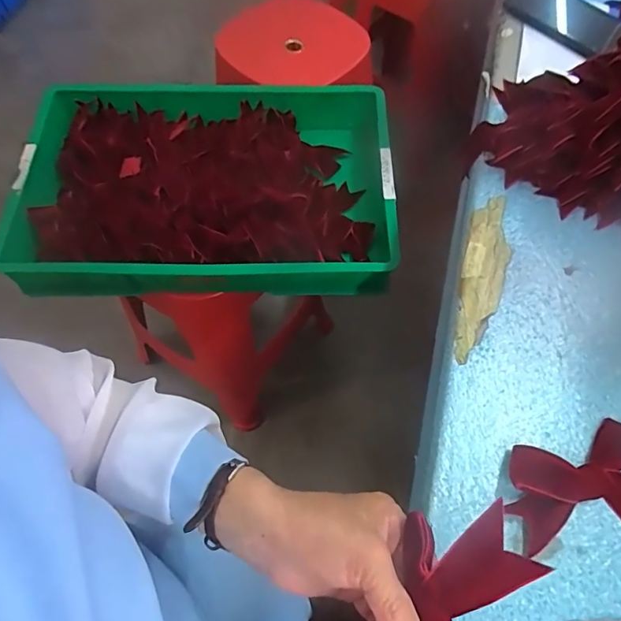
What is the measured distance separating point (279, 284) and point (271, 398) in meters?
0.559

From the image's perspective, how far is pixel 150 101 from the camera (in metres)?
0.849

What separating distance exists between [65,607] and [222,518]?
0.092 meters

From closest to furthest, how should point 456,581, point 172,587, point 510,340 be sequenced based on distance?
1. point 456,581
2. point 172,587
3. point 510,340

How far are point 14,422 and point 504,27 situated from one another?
0.684m

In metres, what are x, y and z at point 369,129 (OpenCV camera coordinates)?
(0.105, -0.313, 0.833)

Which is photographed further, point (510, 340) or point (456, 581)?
point (510, 340)

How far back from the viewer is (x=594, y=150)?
0.428 meters

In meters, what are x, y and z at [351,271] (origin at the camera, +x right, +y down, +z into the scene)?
(0.057, -0.053, 0.648)

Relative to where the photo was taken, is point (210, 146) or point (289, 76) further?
point (289, 76)

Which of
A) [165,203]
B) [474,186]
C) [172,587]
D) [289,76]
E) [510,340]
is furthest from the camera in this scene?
[289,76]

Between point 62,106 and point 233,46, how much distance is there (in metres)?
0.383

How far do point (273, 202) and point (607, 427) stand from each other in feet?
1.644

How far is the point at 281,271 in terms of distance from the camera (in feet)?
2.112

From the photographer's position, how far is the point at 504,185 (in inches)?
19.20

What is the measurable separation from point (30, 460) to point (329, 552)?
156mm

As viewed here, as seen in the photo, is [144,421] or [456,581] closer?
[456,581]

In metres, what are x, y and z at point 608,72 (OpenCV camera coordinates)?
(0.289, -0.229, 0.454)

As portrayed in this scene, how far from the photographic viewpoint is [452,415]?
0.369 metres

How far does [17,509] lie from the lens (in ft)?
0.675

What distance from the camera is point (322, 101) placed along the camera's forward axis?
2.712 feet

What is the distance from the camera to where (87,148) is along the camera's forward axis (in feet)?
2.608

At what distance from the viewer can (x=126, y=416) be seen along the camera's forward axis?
1.048 feet
